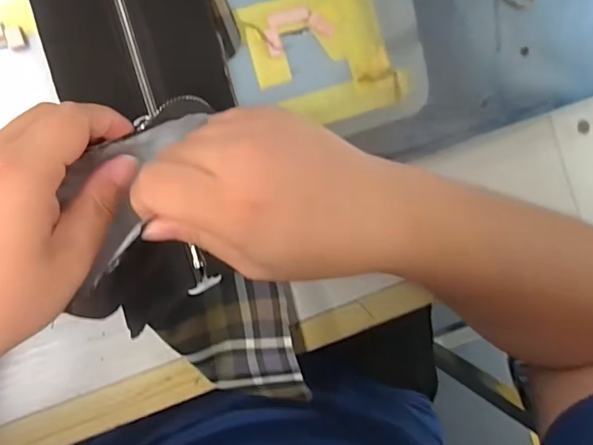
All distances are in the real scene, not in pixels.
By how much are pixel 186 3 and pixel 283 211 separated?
177mm

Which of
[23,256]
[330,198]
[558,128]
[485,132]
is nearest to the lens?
[23,256]

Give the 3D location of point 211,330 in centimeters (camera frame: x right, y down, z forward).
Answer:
(-6.3, 7.6, 33.0)

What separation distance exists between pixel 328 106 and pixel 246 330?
17.0 centimetres

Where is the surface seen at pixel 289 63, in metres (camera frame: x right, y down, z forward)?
(-0.006, -0.114, 0.317)

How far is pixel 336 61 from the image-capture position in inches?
13.00

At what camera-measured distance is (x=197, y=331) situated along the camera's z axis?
32.5cm

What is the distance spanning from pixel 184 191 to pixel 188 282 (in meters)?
0.119

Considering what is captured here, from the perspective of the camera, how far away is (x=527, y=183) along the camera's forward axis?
411 mm

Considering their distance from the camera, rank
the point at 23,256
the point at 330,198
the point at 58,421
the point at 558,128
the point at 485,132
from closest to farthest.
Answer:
the point at 23,256 → the point at 330,198 → the point at 58,421 → the point at 485,132 → the point at 558,128

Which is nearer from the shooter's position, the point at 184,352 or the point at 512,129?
the point at 184,352

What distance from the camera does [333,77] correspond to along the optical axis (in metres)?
0.330

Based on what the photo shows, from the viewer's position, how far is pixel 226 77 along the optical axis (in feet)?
0.982

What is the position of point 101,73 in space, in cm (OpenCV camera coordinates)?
(-13.0, -9.9, 27.4)

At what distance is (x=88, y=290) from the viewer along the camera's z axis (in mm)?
218

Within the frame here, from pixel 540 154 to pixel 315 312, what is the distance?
0.229 m

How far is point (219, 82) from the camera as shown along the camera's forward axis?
0.981ft

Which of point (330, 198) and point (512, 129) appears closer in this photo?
point (330, 198)

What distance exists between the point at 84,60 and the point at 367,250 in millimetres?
211

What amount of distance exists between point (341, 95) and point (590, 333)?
0.672 ft

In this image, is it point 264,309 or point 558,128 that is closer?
point 264,309

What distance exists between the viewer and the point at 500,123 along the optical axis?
386 millimetres

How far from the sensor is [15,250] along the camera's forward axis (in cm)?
17.8
